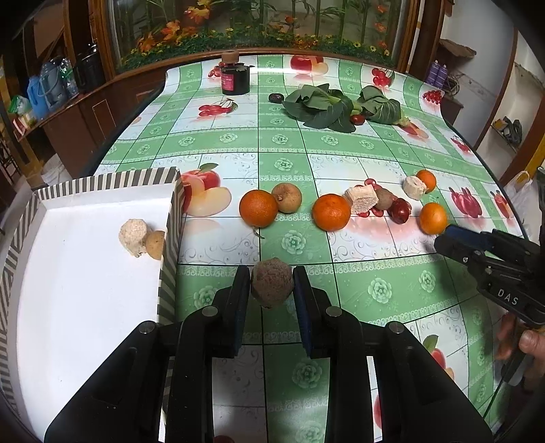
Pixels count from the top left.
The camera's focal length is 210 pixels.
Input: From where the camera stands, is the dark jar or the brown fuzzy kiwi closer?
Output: The brown fuzzy kiwi is nearer.
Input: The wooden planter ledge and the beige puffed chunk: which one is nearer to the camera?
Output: The nearer one is the beige puffed chunk.
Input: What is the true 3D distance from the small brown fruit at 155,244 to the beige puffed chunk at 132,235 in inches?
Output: ~1.1 inches
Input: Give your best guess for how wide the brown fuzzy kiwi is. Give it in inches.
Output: I'd estimate 0.9 inches.
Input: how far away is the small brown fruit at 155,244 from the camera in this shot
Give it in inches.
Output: Close to 5.5 inches.
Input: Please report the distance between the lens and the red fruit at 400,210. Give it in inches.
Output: It's 7.0 inches away.
